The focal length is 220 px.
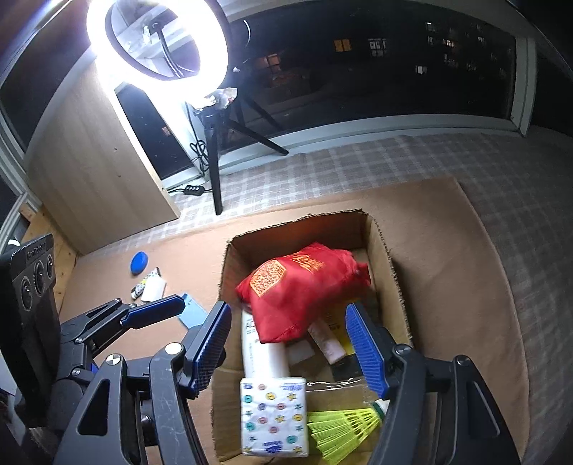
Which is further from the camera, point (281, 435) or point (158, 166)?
point (158, 166)

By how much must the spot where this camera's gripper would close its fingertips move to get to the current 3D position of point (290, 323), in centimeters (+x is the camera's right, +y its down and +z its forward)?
(0.2, 2.8, 5.1)

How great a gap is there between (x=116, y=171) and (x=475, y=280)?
25.38 inches

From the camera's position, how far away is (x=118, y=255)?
453mm

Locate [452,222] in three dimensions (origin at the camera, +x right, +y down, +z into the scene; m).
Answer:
(0.229, -0.036, 0.243)

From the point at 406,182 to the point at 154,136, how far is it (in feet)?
1.788

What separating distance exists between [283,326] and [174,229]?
1.154 feet

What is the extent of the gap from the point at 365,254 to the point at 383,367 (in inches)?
8.01

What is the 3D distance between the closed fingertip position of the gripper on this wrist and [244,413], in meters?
0.108

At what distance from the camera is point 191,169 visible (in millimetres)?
504

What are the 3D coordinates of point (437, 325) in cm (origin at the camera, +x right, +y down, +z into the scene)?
(16.4, 8.5, 18.9)

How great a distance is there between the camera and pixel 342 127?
0.417 metres

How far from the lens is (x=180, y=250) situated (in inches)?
14.74

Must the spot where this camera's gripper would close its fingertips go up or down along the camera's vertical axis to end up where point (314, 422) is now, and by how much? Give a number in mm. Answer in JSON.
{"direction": "down", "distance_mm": 108}

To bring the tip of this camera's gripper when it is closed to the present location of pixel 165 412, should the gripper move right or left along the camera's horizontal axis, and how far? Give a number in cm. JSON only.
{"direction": "left", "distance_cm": 3.7}

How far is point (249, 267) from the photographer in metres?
0.291

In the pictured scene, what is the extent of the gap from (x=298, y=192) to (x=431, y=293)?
257 mm

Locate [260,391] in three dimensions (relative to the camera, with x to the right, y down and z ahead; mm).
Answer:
(-22, 118, 153)

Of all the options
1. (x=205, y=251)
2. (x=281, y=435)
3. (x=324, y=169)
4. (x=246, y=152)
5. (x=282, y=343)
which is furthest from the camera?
(x=246, y=152)

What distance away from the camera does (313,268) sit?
7.80 inches

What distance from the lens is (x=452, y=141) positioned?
330 mm

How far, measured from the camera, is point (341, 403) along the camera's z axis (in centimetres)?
17.6

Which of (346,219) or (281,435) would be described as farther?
(346,219)

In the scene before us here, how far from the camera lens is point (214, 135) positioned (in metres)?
0.326

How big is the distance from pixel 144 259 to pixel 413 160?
555 millimetres

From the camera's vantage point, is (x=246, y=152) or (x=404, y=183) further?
(x=246, y=152)

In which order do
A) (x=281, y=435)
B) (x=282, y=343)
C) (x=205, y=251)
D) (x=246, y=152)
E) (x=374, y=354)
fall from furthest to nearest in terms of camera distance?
(x=246, y=152) > (x=205, y=251) > (x=282, y=343) > (x=281, y=435) > (x=374, y=354)
